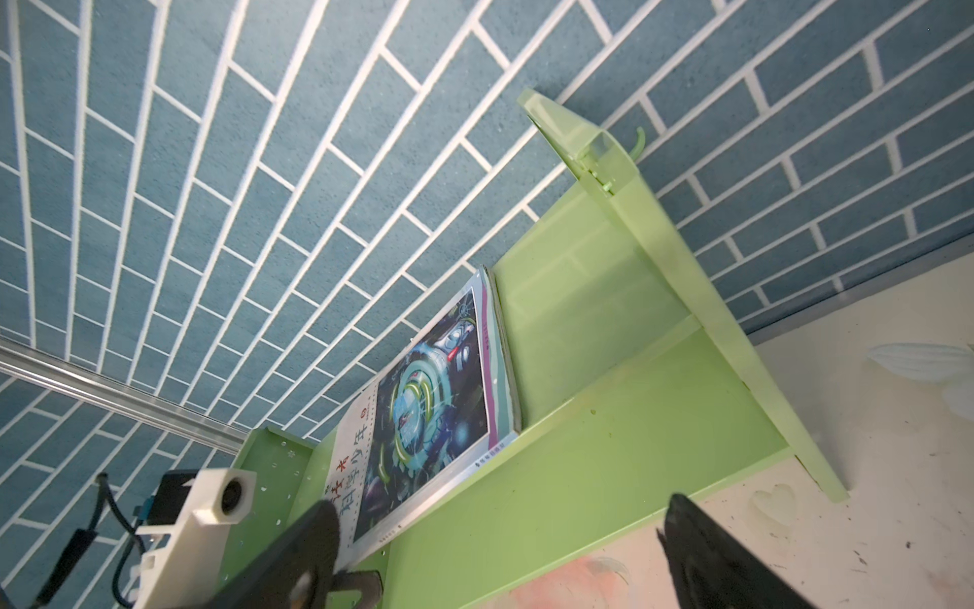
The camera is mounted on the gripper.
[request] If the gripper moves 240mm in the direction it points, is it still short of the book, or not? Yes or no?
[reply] No
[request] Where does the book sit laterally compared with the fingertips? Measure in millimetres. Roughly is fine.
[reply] 47mm to the left
